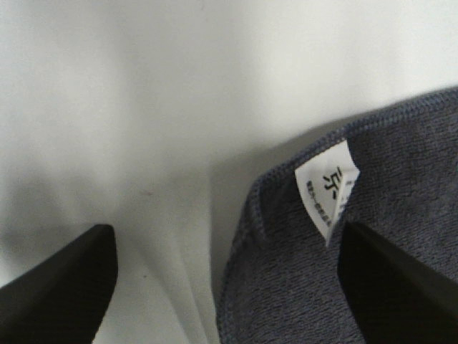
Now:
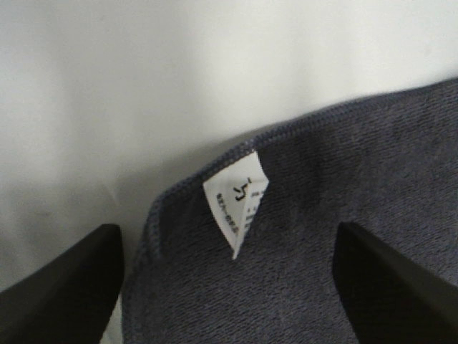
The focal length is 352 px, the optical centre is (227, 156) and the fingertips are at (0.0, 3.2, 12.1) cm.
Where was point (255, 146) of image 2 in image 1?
[346, 135]
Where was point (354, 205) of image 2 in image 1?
[447, 199]
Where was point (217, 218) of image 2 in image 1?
[306, 206]
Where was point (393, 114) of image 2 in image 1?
out of view
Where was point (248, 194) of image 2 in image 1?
[343, 182]
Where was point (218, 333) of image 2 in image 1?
[302, 320]
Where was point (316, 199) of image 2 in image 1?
[407, 192]
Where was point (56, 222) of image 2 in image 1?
[157, 201]
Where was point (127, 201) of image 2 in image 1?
[218, 185]
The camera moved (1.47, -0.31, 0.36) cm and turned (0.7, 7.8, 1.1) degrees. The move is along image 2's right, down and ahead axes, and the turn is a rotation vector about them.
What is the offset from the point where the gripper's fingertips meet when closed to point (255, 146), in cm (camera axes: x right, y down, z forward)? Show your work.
Same point in image 1: (346, 135)
Lens distortion: small
Without the rotation = (346, 135) rotated by (-0.7, -7.8, -1.1) degrees = (294, 138)
Parallax in x = 294 − 255 = 39 px
Pixels from centre = 294 − 227 = 67 px
Depth = (focal length × move right − pixels from centre × move ahead) ÷ parallax = (352 × 1.47 − 67 × 0.36) ÷ 39 = (517.44 − 24.12) ÷ 39 = 493.32 ÷ 39 = 12.6 cm
Right of the camera = (x − centre x) × depth ÷ focal length = (255 − 227) × 12.6 ÷ 352 = 1.0 cm
Down from the camera = (y − centre y) × depth ÷ focal length = (146 − 156) × 12.6 ÷ 352 = -0.4 cm
From the fingertips = (right, down, depth) − fingertips = (1.0, -0.4, 12.6) − (0.0, 3.2, 12.1) = (1.0, -3.6, 0.5) cm
Between the fingers? no
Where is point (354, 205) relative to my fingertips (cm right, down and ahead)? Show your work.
Same point in image 1: (447, 199)
Lens distortion: small
Without the rotation = (447, 199) rotated by (-0.7, -7.8, -1.1) degrees = (386, 197)
Parallax in x = 386 − 354 = 32 px
Pixels from centre = 386 − 227 = 159 px
Depth = (focal length × move right − pixels from centre × move ahead) ÷ parallax = (352 × 1.47 − 159 × 0.36) ÷ 32 = (517.44 − 57.24) ÷ 32 = 460.2 ÷ 32 = 14.4 cm
Right of the camera = (x − centre x) × depth ÷ focal length = (354 − 227) × 14.4 ÷ 352 = 5.2 cm
Down from the camera = (y − centre y) × depth ÷ focal length = (205 − 156) × 14.4 ÷ 352 = 2.0 cm
From the fingertips = (right, down, depth) − fingertips = (5.2, 2.0, 14.4) − (0.0, 3.2, 12.1) = (5.2, -1.2, 2.3) cm
Between the fingers? no
